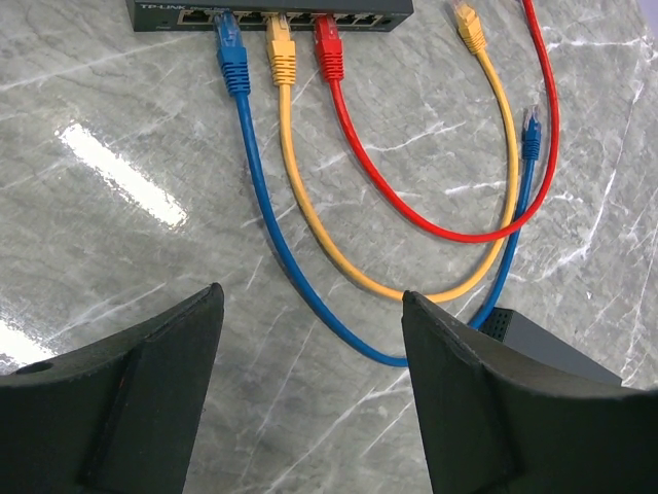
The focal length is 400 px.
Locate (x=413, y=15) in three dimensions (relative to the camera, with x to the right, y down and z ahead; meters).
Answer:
(0.059, -0.160, 0.274)

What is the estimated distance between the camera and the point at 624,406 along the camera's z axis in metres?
0.042

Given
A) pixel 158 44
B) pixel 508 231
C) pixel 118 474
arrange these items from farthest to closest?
pixel 508 231 → pixel 158 44 → pixel 118 474

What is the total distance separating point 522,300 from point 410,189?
141 mm

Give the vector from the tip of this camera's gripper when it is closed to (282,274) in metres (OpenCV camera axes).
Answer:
(-0.020, -0.004, 0.079)

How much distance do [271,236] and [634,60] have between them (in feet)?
1.436

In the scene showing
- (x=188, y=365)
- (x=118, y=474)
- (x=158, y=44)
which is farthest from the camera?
(x=158, y=44)

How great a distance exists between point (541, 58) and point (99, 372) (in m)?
0.390

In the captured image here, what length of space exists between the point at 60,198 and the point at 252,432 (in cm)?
15.2

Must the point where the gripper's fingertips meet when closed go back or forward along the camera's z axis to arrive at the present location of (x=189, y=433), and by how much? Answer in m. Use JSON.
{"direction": "back", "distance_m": 0.033}

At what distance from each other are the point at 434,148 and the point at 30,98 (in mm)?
232

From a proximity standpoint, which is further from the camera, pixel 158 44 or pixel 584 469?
pixel 158 44

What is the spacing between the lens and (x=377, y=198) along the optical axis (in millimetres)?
260

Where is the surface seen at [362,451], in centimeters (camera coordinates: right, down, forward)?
(2.2, 12.7, 25.3)

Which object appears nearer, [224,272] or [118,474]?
[118,474]

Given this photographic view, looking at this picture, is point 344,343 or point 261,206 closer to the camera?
point 261,206

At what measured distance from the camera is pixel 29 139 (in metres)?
0.174

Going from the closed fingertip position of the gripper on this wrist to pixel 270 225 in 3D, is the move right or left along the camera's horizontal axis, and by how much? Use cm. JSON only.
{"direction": "left", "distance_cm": 2.5}

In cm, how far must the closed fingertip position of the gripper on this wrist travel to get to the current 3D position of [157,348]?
6.5

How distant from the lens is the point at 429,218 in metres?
0.279

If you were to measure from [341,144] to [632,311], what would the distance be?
36.3cm

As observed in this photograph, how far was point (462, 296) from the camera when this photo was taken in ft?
0.964

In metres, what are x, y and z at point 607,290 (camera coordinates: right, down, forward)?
(0.269, 0.039, 0.383)

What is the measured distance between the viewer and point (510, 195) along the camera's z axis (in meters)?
0.308

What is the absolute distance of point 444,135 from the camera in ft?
0.940

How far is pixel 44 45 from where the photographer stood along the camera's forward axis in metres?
0.177

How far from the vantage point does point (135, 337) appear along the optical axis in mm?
96
